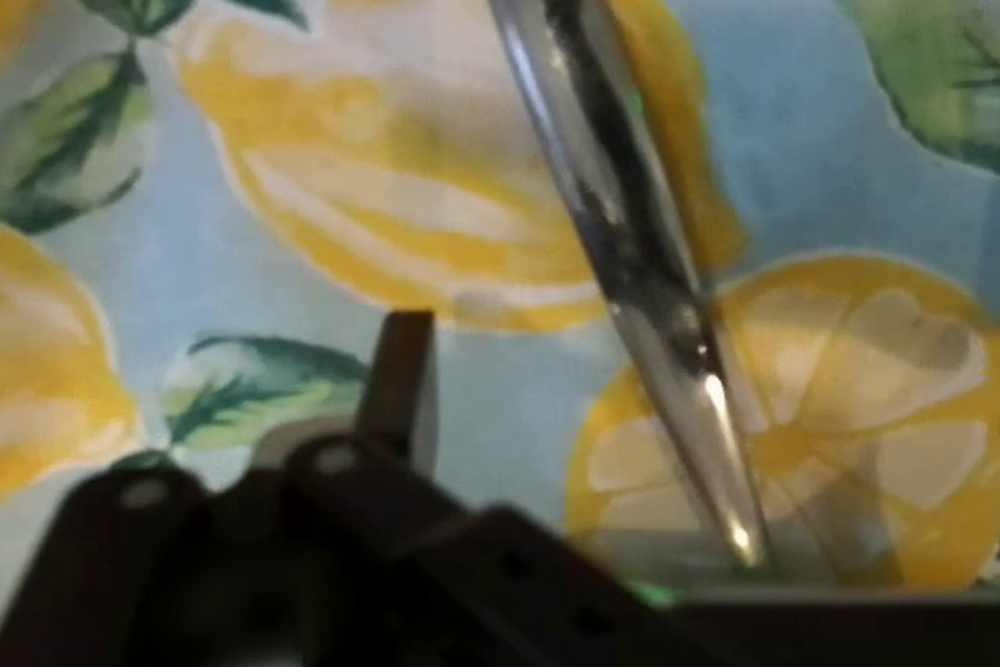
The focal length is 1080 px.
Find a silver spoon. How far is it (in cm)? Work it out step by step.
Pixel: (620, 194)
Opposite edges: (576, 227), (671, 192)
Apparent size = sqrt((671 - 576)^2 + (227 - 192)^2) = 101 px
Physical size ≈ 1.6 cm
Depth = focal length * physical size / apparent size = 1080 * 1.6 / 101 = 17.1 cm
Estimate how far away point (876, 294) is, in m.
0.172
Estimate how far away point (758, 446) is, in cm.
18.3
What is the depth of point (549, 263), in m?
0.175
